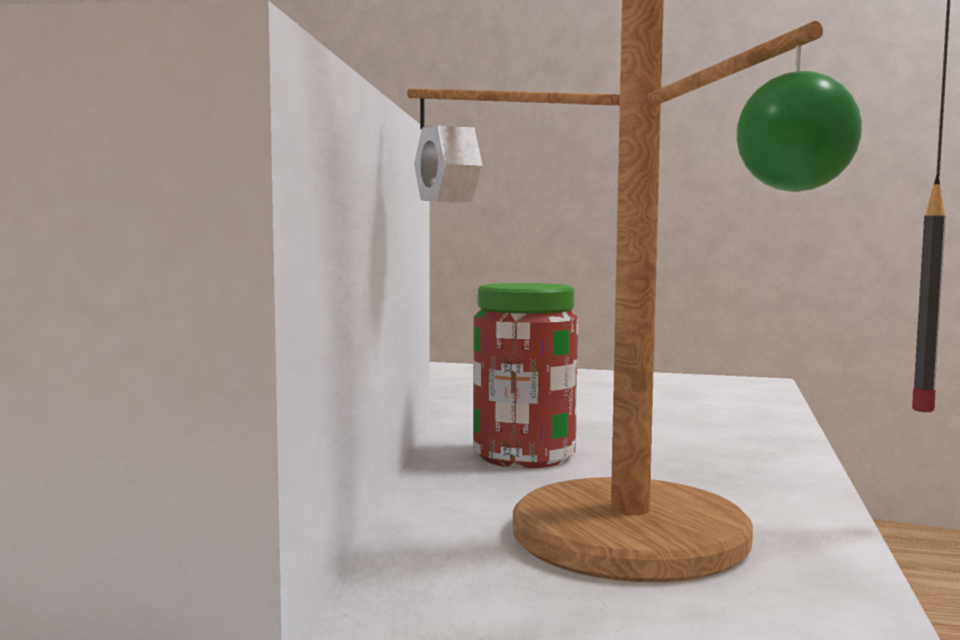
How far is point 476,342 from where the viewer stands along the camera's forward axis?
549mm

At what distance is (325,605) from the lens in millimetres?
345

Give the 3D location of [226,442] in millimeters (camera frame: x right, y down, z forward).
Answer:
(-84, 40, 287)

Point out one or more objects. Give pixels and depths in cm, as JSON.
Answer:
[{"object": "nut", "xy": [451, 164], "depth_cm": 43.4}, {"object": "ball", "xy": [799, 131], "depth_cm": 29.5}]

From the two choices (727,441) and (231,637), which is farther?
(727,441)

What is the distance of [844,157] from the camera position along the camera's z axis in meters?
0.301

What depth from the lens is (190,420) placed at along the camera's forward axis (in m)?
0.287

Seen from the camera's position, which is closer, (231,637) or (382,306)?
(231,637)

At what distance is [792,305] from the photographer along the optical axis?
8.424ft

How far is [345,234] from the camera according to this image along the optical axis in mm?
379

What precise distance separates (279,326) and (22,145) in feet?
0.332

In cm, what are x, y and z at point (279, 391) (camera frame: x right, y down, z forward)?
(-6.6, 2.4, 28.7)

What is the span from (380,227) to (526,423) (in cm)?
15.7

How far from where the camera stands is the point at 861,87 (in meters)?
2.436

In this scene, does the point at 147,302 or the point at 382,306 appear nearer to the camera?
the point at 147,302

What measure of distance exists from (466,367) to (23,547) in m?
0.647

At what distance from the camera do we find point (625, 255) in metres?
0.402

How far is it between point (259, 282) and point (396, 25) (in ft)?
9.609
